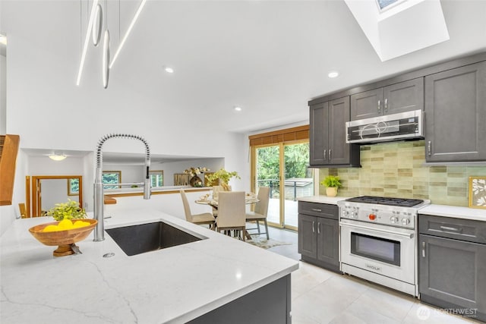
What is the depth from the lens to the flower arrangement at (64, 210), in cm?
127.2
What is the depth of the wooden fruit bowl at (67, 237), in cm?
106.1
